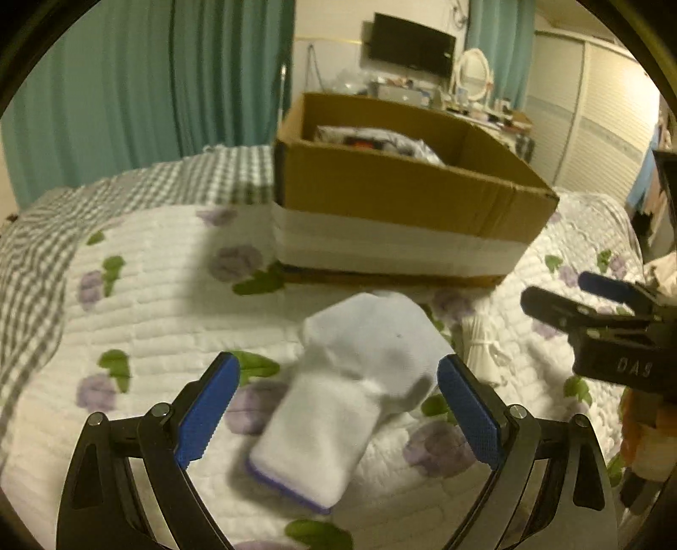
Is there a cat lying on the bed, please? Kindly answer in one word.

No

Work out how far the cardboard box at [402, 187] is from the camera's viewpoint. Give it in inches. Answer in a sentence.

The cardboard box at [402, 187] sits about 5.2 inches away.

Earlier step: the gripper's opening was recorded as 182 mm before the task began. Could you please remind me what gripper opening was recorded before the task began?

The recorded gripper opening was 182 mm.

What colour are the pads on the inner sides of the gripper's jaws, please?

Blue

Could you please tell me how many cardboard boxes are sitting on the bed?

One

